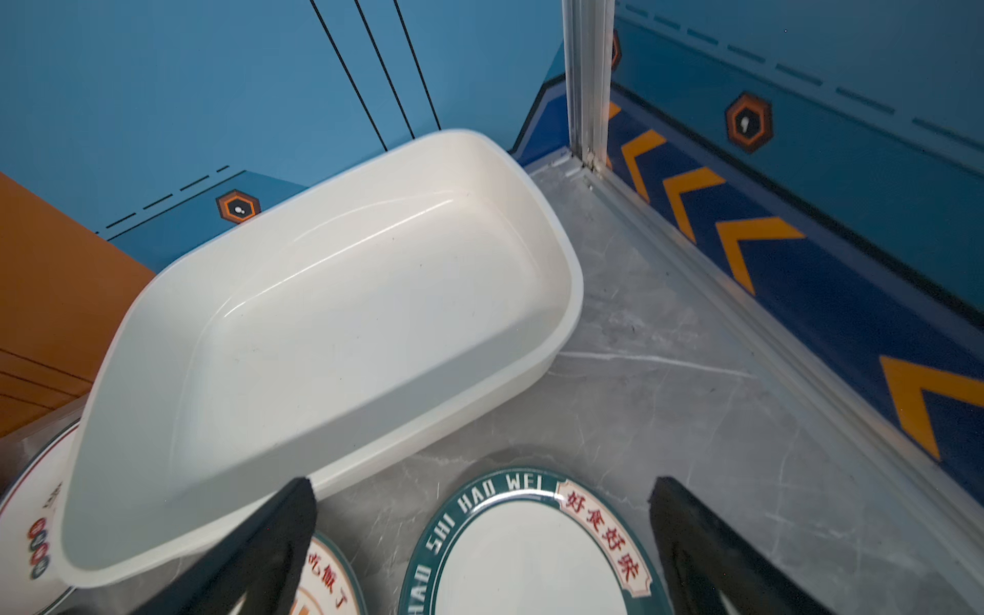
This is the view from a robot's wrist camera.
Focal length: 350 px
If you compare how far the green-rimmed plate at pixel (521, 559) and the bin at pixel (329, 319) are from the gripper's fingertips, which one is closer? the green-rimmed plate
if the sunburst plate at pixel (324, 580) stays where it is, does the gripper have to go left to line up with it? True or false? true
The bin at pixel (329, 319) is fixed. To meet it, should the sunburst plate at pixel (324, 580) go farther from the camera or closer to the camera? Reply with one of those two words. farther
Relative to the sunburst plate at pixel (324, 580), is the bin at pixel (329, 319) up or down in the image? up
